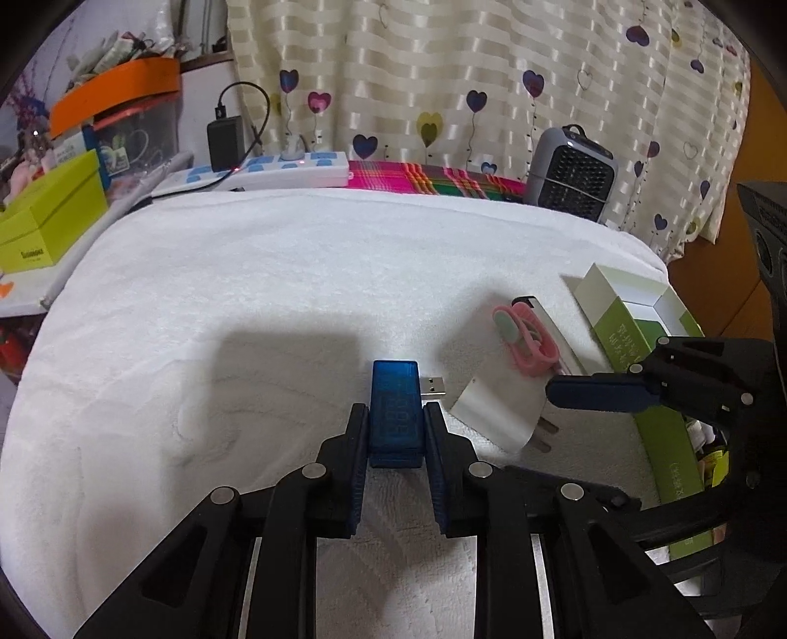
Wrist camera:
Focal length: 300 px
<question>If the translucent blue USB tester were used as a stand-in for the size of the grey fan heater, would that underestimate or overestimate the size of the grey fan heater?
a: overestimate b: underestimate</question>
<answer>b</answer>
<question>When carrying the grey fan heater past obstacles, does the arm need less clearance than with the translucent blue USB tester?
a: yes b: no</question>
<answer>b</answer>
<question>Rotate the picture 90 degrees clockwise. Does the grey fan heater end up below or above the translucent blue USB tester?
a: below b: above</question>
<answer>a</answer>
<question>If the image were rotated by 180 degrees, would the translucent blue USB tester lie to the right or left of the grey fan heater?
a: left b: right</question>
<answer>b</answer>
